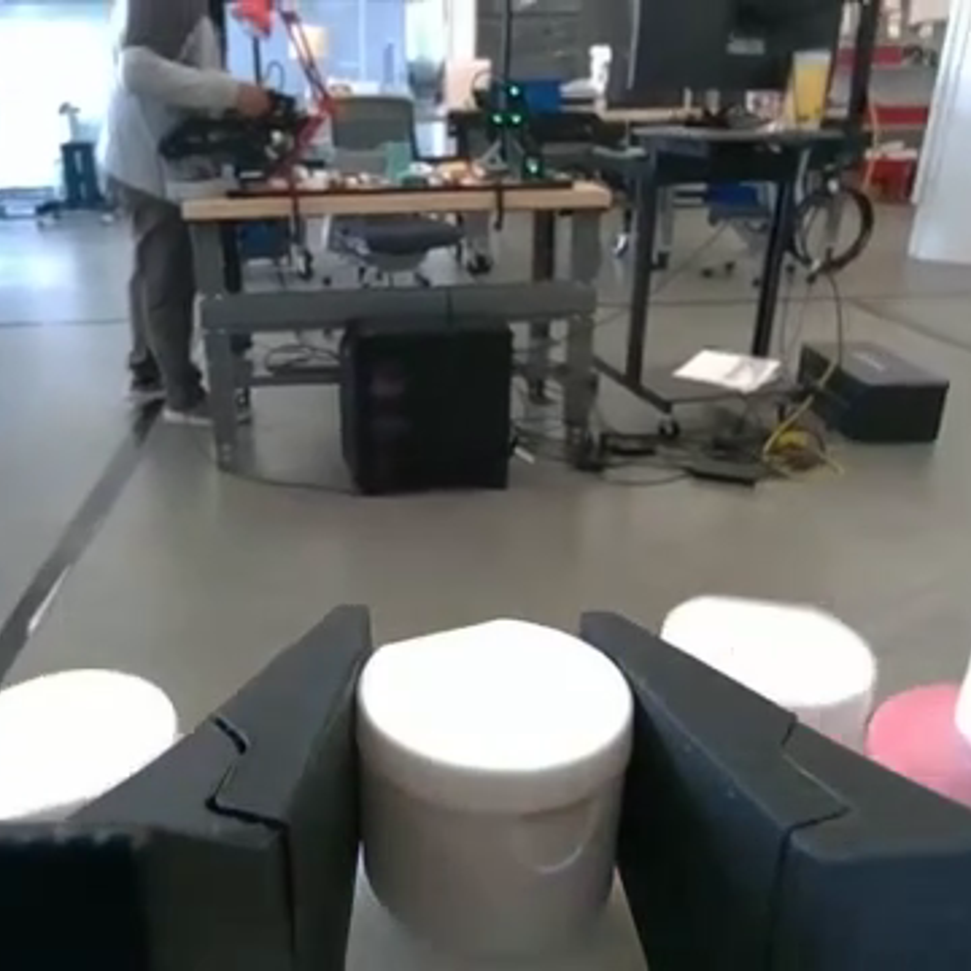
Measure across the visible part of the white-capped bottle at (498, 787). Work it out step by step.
Real size ≈ 2.4 cm
Edge pixels: (362, 787), (621, 787)
Apparent size = 621 − 362 = 259 px
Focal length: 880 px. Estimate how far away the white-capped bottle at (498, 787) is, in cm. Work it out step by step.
Depth = focal length × real size ÷ apparent size = 880 × 2.4 ÷ 259 = 8.2 cm
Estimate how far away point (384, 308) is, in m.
2.473
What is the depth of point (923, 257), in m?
5.223
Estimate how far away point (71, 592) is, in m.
2.105
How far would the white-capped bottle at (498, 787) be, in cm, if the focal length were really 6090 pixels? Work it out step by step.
Depth = focal length × real size ÷ apparent size = 6090 × 2.4 ÷ 259 = 56.4 cm
